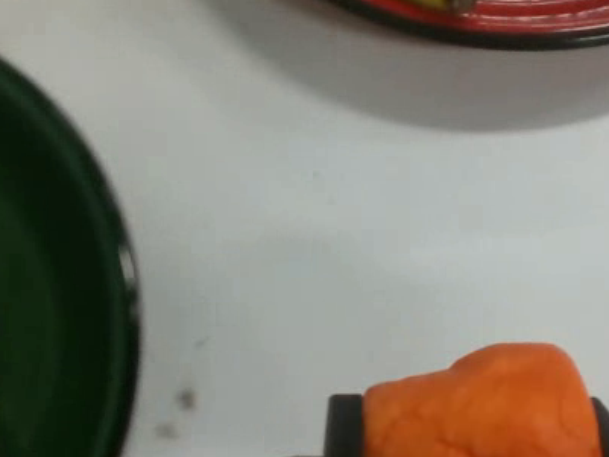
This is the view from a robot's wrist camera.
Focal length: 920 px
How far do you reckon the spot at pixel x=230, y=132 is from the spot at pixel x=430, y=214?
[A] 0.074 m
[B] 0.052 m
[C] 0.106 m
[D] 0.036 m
[A] 0.074 m
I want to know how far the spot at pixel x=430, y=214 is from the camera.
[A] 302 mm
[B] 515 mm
[A] 302 mm
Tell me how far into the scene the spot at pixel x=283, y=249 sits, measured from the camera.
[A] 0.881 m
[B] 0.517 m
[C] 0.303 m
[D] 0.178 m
[C] 0.303 m
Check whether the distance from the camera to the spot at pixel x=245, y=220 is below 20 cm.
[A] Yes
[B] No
[B] No
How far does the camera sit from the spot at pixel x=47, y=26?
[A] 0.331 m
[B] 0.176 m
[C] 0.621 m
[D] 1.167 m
[A] 0.331 m
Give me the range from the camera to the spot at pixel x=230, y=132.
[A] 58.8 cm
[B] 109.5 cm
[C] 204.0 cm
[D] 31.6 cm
[D] 31.6 cm
